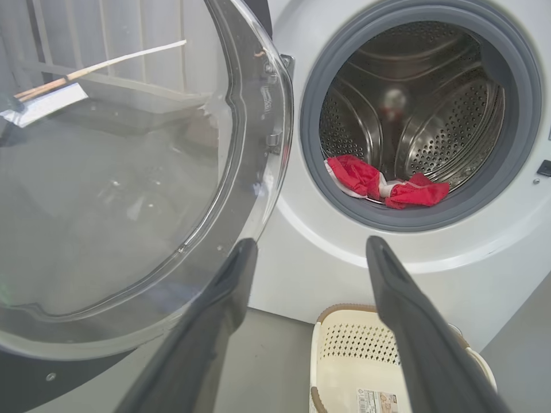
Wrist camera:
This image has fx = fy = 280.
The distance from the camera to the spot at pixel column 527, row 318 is 68.0 cm.
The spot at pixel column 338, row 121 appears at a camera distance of 70.3 cm.
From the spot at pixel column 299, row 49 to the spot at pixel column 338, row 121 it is 36.1 cm.
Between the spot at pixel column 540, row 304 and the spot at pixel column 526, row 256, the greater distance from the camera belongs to the spot at pixel column 540, row 304.
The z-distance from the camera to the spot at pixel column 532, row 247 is 38.2 cm.
